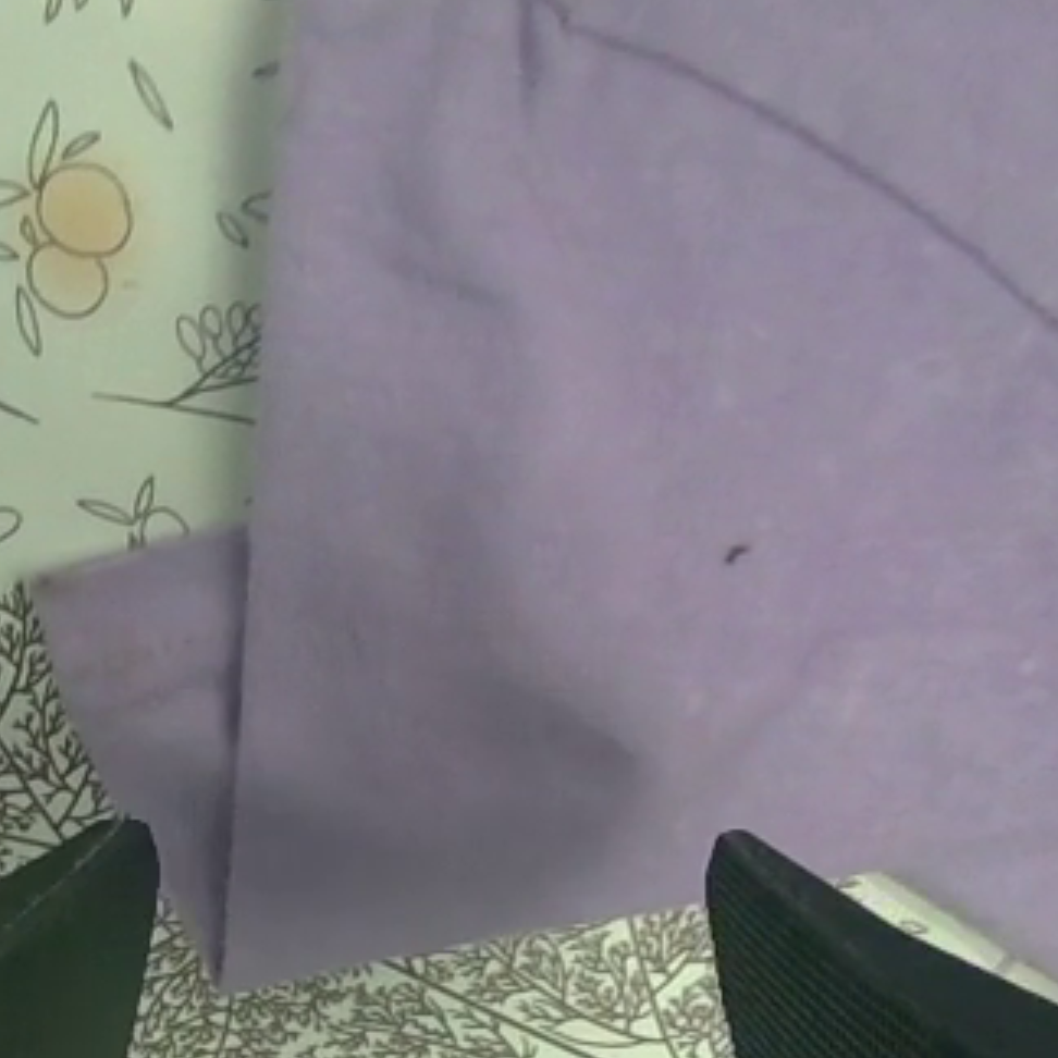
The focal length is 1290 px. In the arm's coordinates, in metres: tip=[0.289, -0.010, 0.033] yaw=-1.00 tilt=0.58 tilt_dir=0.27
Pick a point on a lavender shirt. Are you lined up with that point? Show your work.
Lavender shirt: pixel (883, 396)
Where the gripper would land: (390, 788)
Offset right in the picture ≈ 0.063 m
Offset up in the picture ≈ 0.051 m
Picture right, in the arm's axes = (cos(yaw), sin(yaw)) = (cos(-1.00), sin(-1.00)) = (0.540, -0.841)
Picture up, in the arm's axes = (-sin(yaw), cos(yaw)) = (0.841, 0.540)
Move = offset right × picture right + offset up × picture up = 0.063 × (0.540, -0.841) + 0.051 × (0.841, 0.540) = (0.077, -0.025) m
Target = tip + move = (0.289, -0.010) + (0.077, -0.025) = (0.366, -0.035) m
Length of the move = √(0.077² + (-0.025)²) = 0.081 m
Lined up (within 0.02 m)? 0.081 ≥ 0.02, so no
